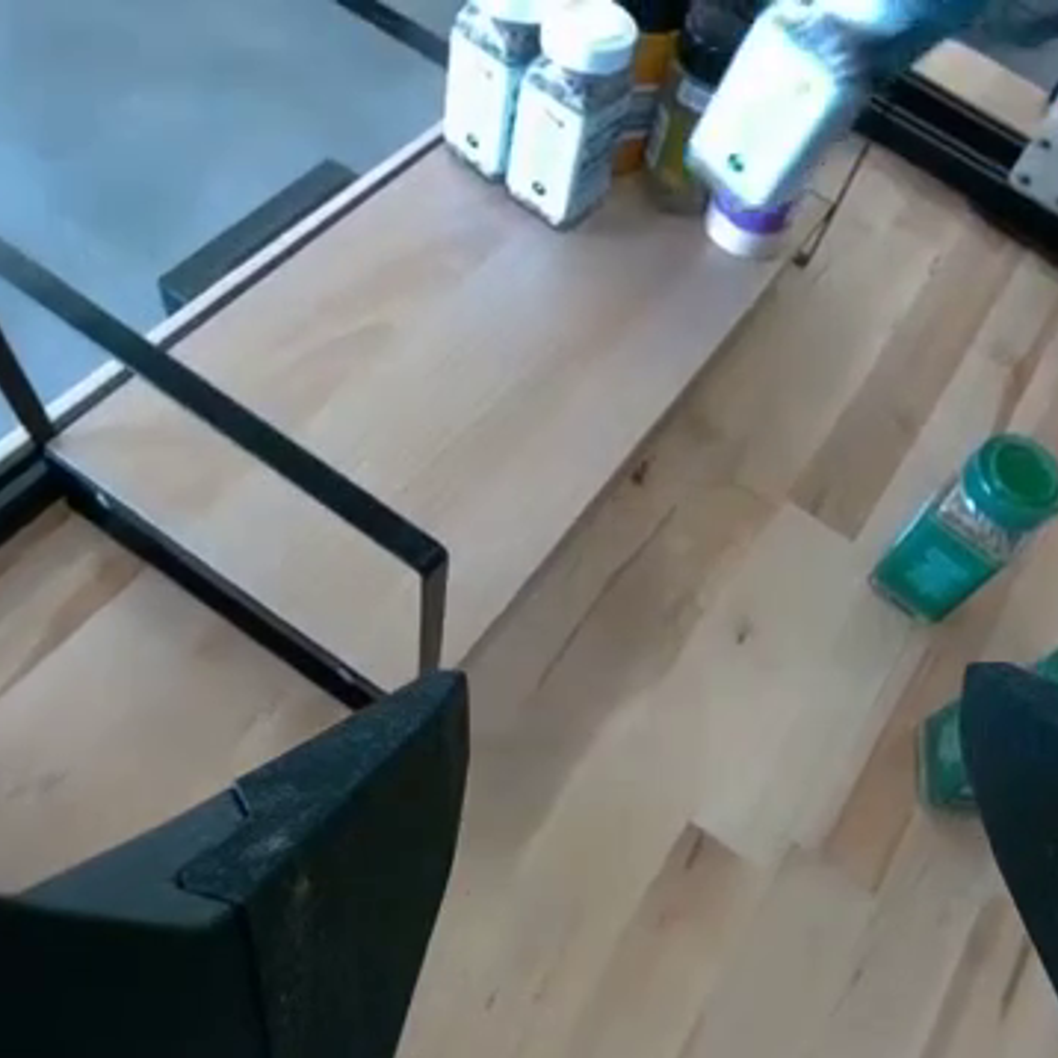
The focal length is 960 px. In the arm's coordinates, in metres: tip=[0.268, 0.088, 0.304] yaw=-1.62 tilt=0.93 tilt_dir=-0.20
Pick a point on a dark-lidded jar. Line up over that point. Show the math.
Dark-lidded jar: at (489, 45)
Spot straight below the gripper: (484, 1019)
Error right in the image ≈ -0.041 m
Error up in the image ≈ 0.408 m
Image right, in the arm's axes = (cos(yaw), sin(yaw)) = (cos(-1.62), sin(-1.62)) = (-0.049, -0.999)
Image up, in the arm's axes = (-sin(yaw), cos(yaw)) = (0.999, -0.049)
Move = error right × image right + error up × image up = -0.041 × (-0.049, -0.999) + 0.408 × (0.999, -0.049) = (0.410, 0.021) m
Target = tip + move = (0.268, 0.088) + (0.410, 0.021) = (0.678, 0.109) m
Distance to move = √(0.410² + 0.021²) = 0.411 m
Lined up before the move (within 0.02 m)? 0.411 ≥ 0.02, so no
